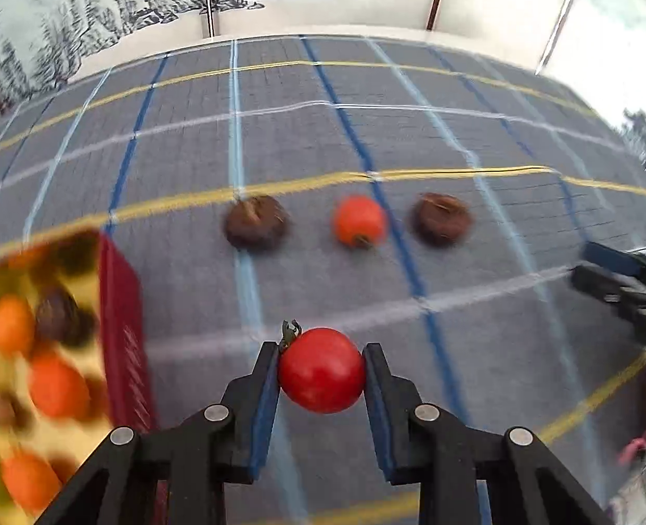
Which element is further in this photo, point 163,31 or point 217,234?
point 163,31

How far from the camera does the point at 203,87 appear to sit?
0.311 metres

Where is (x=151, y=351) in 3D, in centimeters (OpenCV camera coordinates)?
(-10.1, 5.2, 16.4)

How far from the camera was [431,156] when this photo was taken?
0.878 feet

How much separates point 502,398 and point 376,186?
0.177 meters

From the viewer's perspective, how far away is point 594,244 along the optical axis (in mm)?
211

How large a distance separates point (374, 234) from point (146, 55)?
0.481m

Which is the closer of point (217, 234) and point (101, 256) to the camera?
point (101, 256)

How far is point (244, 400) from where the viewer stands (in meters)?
0.079

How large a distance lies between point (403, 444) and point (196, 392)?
0.425 feet

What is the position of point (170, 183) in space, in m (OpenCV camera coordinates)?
(-0.121, -0.064, 0.230)

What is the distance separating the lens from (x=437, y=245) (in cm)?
21.7

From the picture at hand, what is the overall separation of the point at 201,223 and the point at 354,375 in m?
0.161

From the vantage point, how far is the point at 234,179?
23.5cm

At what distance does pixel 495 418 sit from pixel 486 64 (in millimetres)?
561

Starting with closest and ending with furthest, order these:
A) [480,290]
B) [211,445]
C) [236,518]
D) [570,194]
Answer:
[211,445] → [236,518] → [480,290] → [570,194]

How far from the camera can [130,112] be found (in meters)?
0.286

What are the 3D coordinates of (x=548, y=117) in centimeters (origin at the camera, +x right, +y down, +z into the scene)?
(34.6, -22.4, 36.4)

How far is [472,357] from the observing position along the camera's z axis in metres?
0.176

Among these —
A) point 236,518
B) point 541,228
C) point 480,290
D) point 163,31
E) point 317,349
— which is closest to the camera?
point 317,349

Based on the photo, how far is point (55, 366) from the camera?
122 millimetres

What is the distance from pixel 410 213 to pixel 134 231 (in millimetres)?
204

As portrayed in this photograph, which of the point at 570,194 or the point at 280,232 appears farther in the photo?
the point at 570,194
